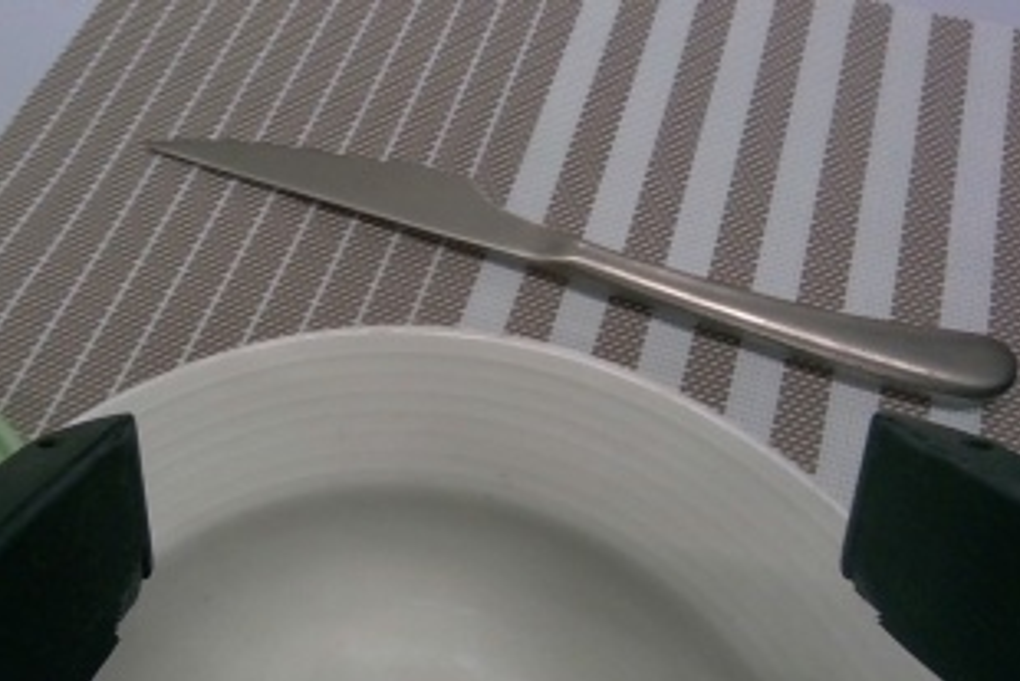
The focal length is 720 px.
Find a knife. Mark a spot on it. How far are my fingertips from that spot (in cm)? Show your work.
Where the fingertips would meet: pixel (482, 449), depth ≈ 11.2 cm
Knife: pixel (587, 261), depth ≈ 18.4 cm
Ahead = object depth - fingertip depth = 18.4 - 11.2 = 7.2 cm
Right of the fingertips ≈ 3.3 cm
Down from the fingertips ≈ -4.3 cm
Total distance = √(ahead² + right² + down²) = √(7.2² + 3.3² + (-4.3)²) = 9.0 cm
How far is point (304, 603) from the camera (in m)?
0.145
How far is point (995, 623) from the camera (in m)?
0.074
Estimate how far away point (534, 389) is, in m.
0.139
